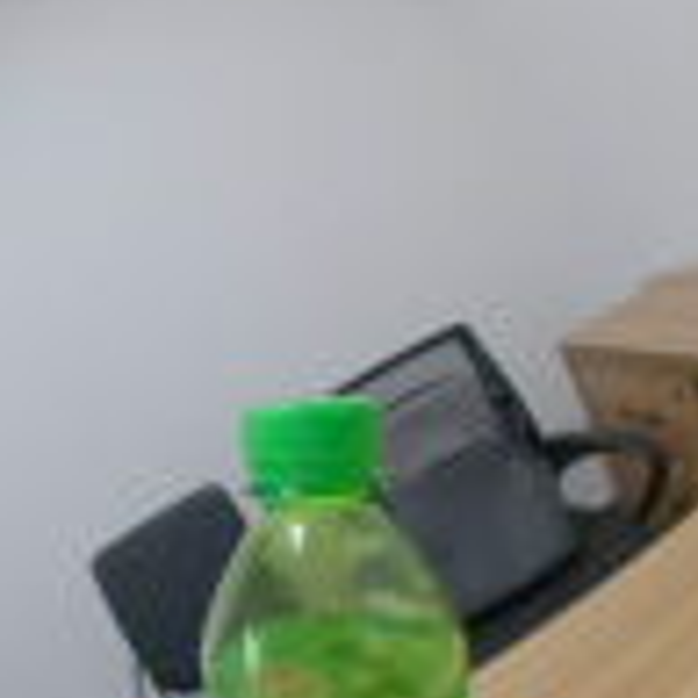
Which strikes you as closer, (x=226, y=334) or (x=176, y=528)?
(x=176, y=528)

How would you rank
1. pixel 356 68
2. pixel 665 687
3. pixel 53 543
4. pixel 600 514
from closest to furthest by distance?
pixel 665 687, pixel 600 514, pixel 53 543, pixel 356 68

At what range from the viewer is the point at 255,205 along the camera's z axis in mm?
1574

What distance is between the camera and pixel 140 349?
1514 mm

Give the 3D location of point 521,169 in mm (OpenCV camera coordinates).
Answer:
(494, -538, 1735)

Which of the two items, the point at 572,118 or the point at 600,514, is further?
the point at 572,118

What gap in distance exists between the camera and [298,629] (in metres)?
0.090

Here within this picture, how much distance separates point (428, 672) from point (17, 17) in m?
1.923

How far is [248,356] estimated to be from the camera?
1.576 meters

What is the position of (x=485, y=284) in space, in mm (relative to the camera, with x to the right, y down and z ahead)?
(376, -187, 1715)

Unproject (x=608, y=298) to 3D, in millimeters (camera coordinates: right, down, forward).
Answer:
(780, -177, 1799)

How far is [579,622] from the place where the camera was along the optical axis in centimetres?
49.2

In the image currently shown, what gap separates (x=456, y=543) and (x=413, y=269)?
2.661 ft

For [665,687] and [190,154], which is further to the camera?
[190,154]

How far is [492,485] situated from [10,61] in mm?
1627

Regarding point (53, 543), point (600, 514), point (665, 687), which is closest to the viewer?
point (665, 687)

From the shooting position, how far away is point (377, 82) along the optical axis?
5.381 feet

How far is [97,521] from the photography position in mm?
1492

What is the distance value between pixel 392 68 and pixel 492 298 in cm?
71.3

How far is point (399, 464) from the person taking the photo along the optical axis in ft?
3.723

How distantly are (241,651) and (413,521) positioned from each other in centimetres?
104.3

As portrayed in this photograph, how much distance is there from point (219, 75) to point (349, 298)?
702mm

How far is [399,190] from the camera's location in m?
1.657
